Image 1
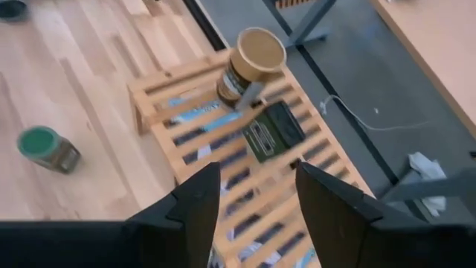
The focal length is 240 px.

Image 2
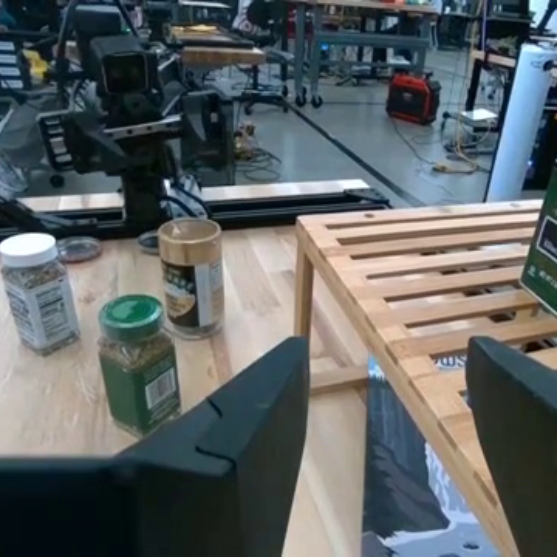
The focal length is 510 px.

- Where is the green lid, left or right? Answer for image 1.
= left
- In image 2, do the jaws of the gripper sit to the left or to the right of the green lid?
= right
